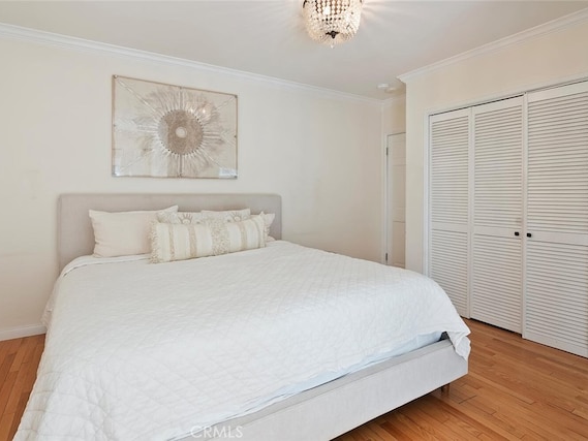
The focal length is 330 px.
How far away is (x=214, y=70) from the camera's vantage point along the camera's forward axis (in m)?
3.23

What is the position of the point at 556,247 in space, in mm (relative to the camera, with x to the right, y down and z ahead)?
(1946, 199, 2529)

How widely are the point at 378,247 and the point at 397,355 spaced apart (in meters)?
2.92

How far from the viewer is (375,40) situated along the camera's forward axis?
2.69 metres

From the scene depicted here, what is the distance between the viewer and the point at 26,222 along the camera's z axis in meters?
2.54

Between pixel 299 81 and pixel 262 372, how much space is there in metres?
3.18

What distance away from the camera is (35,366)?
217 centimetres

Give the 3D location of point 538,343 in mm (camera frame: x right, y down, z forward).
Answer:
(1889, 949, 2627)

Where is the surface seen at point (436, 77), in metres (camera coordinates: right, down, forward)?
(1.38, -1.38, 3.26)

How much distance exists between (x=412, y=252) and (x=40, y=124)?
358 centimetres

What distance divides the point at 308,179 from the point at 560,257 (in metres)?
2.41

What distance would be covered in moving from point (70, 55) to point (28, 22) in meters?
0.32

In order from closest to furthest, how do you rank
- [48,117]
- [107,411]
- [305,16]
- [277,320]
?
[107,411] < [277,320] < [305,16] < [48,117]

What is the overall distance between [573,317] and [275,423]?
2397 mm

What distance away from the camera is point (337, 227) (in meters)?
4.17

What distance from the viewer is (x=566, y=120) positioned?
96.4 inches

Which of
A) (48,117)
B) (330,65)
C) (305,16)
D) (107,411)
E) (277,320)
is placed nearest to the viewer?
(107,411)

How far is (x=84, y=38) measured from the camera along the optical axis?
8.59 feet

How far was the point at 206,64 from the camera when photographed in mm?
3156

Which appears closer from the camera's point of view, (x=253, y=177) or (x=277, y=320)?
(x=277, y=320)

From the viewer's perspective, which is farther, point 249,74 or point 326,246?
point 326,246

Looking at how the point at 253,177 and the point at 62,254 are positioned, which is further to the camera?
the point at 253,177

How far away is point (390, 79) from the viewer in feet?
11.8
